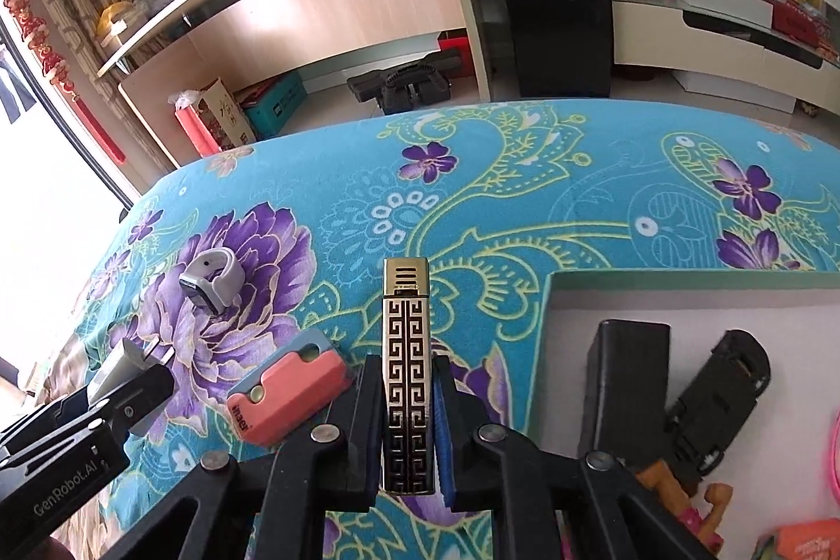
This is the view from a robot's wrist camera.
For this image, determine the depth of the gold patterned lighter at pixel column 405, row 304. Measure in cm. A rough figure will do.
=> 11 cm.
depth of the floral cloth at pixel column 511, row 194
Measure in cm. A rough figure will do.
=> 21 cm.
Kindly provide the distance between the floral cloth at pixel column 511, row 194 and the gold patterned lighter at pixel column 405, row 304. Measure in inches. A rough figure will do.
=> 5 in.
